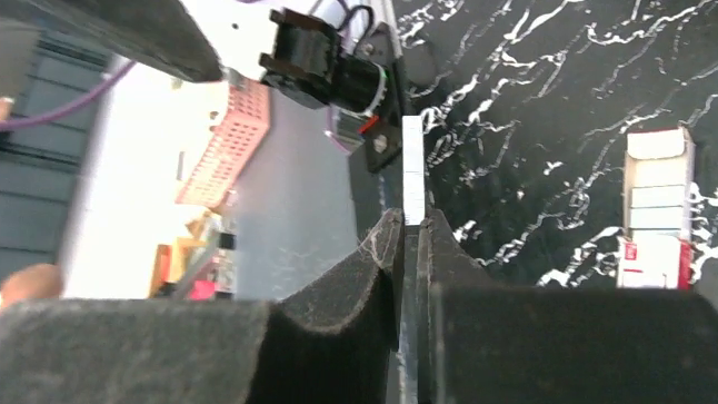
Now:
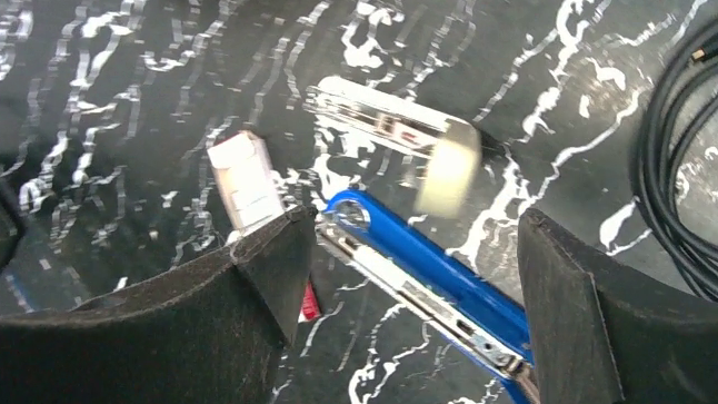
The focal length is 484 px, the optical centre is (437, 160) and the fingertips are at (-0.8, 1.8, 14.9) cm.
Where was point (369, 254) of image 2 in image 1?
out of view
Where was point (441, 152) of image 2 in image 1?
out of view
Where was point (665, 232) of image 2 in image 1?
out of view
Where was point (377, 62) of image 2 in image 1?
out of view
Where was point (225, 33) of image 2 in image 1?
[692, 20]
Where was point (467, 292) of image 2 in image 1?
out of view
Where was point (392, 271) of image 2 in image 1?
out of view
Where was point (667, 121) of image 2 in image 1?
out of view
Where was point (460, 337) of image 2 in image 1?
out of view
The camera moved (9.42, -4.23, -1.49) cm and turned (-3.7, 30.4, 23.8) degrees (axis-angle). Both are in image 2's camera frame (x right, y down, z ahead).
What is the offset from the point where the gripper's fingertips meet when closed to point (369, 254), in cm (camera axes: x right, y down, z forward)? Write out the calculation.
Same point in image 1: out of view, so can't triangulate
Estimated depth ≈ 27.5 cm
Right of the camera = (x - centre x) · depth / focal length = (369 - 437) · 27.5 / 484 = -3.9 cm
Down from the camera = (y - centre y) · depth / focal length = (254 - 160) · 27.5 / 484 = 5.3 cm
Offset = (right, down, depth) - fingertips = (-3.9, 5.3, 27.5) - (-0.8, 1.8, 14.9) = (-3.1, 3.5, 12.6) cm
If I closed now, would that point be between the fingertips? no
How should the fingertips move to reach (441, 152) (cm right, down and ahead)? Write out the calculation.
Same point in image 1: out of view, so can't triangulate
Estimated depth ≈ 17.3 cm
Right of the camera = (x - centre x) · depth / focal length = (441 - 437) · 17.3 / 484 = 0.1 cm
Down from the camera = (y - centre y) · depth / focal length = (152 - 160) · 17.3 / 484 = -0.3 cm
Offset = (right, down, depth) - fingertips = (0.1, -0.3, 17.3) - (-0.8, 1.8, 14.9) = (0.9, -2.1, 2.4) cm
If I closed now, would that point be between the fingertips? no
